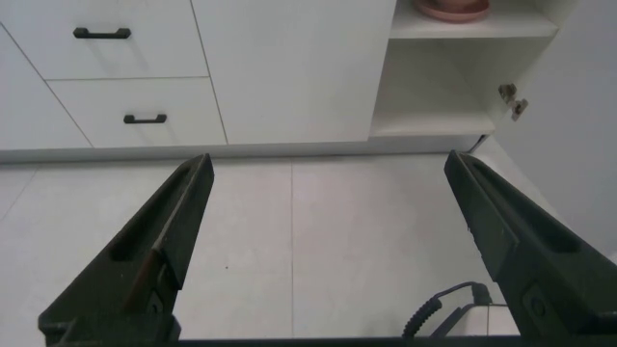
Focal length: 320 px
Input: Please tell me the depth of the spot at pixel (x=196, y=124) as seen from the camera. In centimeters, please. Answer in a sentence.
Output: From the viewpoint of this photo, the spot at pixel (x=196, y=124) is 82.3 centimeters away.
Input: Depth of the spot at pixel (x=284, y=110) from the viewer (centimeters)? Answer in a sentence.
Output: The spot at pixel (x=284, y=110) lies at roughly 80.0 centimeters from the camera.
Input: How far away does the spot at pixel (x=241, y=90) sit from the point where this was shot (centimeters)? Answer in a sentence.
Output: In camera coordinates, the spot at pixel (x=241, y=90) has a depth of 74.7 centimeters.
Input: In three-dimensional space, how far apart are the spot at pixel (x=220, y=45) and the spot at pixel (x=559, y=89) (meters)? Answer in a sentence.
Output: The distance of the spot at pixel (x=220, y=45) from the spot at pixel (x=559, y=89) is about 0.760 meters.
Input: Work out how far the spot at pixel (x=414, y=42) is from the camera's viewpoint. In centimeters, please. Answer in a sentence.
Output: The spot at pixel (x=414, y=42) is at a depth of 124.2 centimeters.
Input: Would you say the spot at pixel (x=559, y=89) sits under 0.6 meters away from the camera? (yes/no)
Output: no
